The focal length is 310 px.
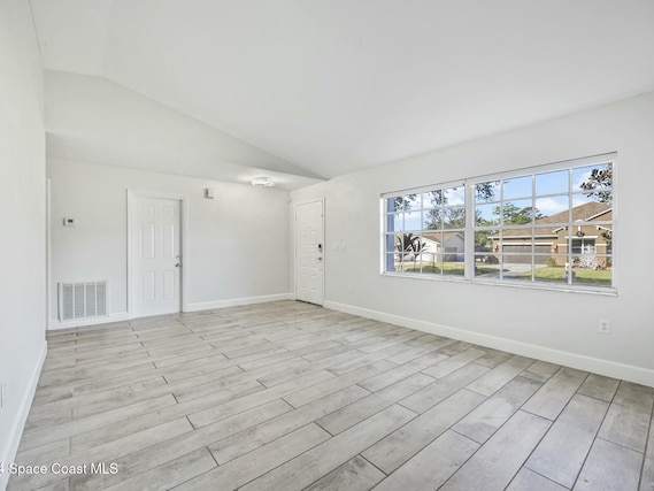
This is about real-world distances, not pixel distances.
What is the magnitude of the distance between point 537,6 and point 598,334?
2.79m

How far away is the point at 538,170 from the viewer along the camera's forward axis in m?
3.25

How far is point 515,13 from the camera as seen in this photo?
210 centimetres

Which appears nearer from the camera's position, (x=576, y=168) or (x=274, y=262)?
(x=576, y=168)

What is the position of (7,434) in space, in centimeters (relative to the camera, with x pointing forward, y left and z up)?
(169, 173, -102)

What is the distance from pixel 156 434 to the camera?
1.99 metres

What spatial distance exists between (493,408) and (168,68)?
4554mm

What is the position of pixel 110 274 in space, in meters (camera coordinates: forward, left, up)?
(4.81, 3.34, -0.44)

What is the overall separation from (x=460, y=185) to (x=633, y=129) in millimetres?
1594

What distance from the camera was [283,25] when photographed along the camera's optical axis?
265 cm

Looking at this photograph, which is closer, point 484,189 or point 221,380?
point 221,380

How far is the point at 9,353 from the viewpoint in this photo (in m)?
1.82

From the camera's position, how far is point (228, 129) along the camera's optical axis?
15.1ft

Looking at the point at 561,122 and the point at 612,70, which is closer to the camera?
the point at 612,70

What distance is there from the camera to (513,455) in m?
1.78

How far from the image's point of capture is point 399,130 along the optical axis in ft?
12.4

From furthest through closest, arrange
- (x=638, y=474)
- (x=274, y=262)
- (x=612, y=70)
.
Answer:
(x=274, y=262) → (x=612, y=70) → (x=638, y=474)

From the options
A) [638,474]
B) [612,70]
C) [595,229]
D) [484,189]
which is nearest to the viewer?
[638,474]

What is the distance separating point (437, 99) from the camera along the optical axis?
3099 millimetres

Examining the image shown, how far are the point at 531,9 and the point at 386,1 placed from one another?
972mm

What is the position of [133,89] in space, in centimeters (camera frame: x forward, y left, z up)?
(403, 250, 203)

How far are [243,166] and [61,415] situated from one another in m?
3.64

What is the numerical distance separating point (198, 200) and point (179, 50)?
2.84m
